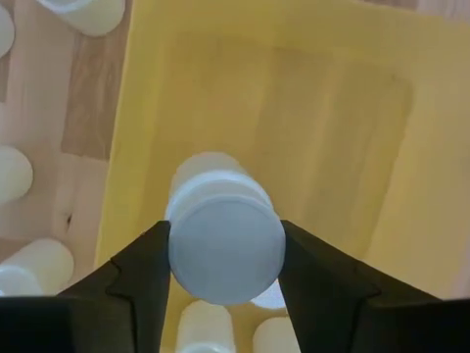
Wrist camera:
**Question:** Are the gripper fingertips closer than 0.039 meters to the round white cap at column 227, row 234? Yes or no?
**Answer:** Yes

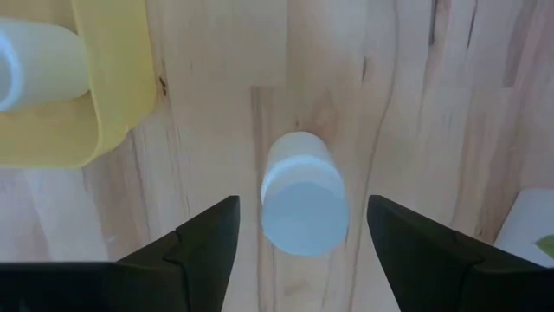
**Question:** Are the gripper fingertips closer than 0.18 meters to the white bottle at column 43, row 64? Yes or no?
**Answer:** Yes

